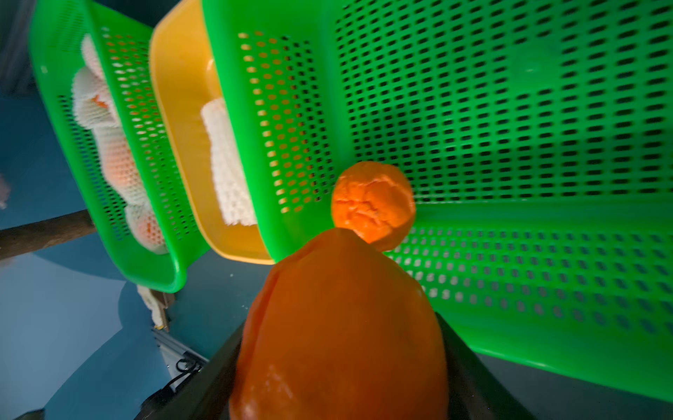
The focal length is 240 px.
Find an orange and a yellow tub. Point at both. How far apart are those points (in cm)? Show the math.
Orange: at (372, 196), depth ≈ 17.7 cm
Yellow tub: at (185, 81), depth ≈ 28.5 cm
Gap across the image ≈ 24.7 cm
Depth gap = 28.5 − 17.7 = 10.8 cm
Total distance = √(gap across the image² + depth gap²) = √(24.7² + 10.8²) = 27.0 cm
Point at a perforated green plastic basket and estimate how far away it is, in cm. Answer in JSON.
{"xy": [64, 19], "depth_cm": 30.3}
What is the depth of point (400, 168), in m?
0.218
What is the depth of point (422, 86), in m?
0.192
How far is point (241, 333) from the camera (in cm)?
8.4
